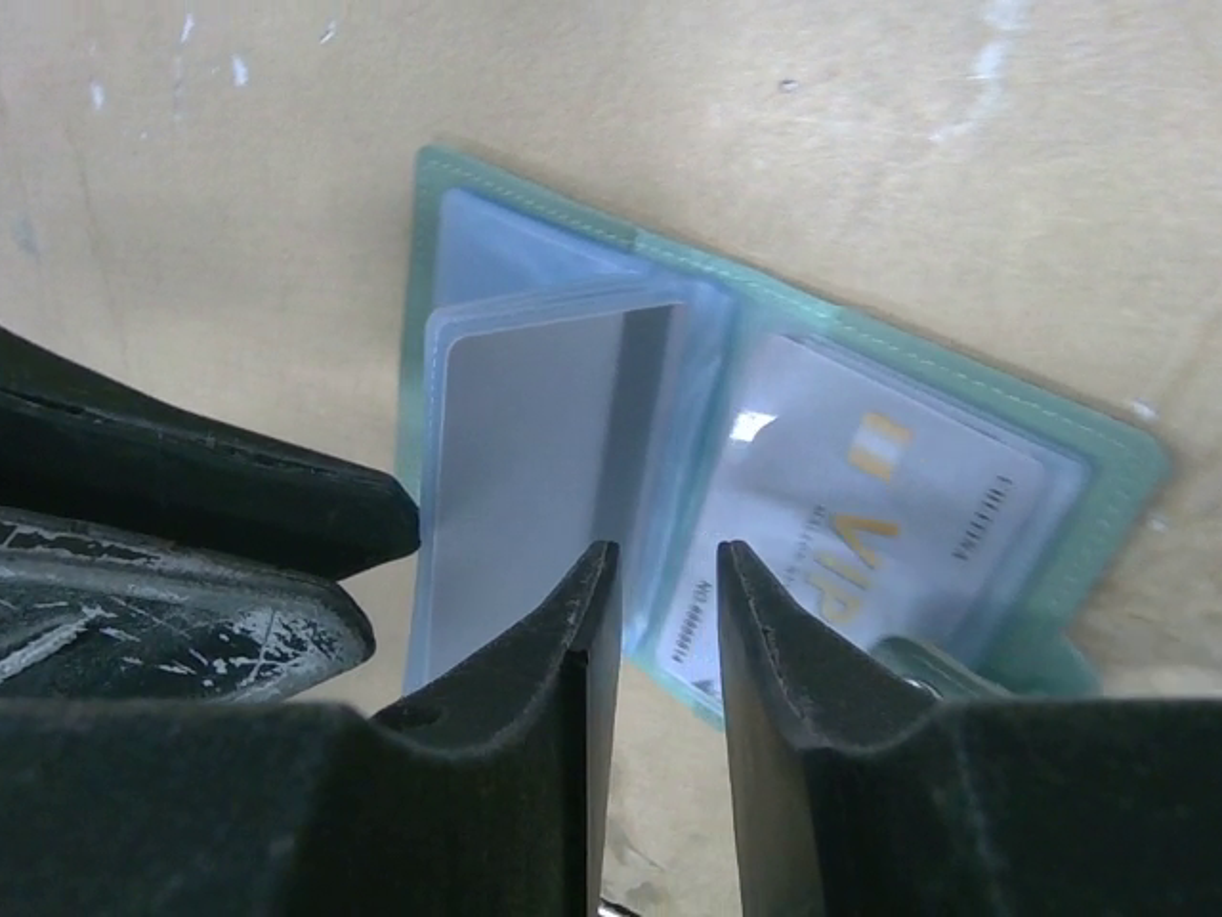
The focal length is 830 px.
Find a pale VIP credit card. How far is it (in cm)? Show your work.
Location: (877, 497)
Edges: (706, 497), (967, 615)
Size in the image = sqrt((967 - 706)**2 + (615 - 497)**2) = 286 px
Physical size ~ 5.8 cm
Distance from the camera = focal length * physical size / size in the image = 830 * 5.8 / 286 = 16.8 cm
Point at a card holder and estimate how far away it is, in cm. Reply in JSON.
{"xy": [657, 405], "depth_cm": 17.0}
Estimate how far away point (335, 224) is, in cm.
21.2
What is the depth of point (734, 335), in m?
0.162
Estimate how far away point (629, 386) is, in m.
0.161
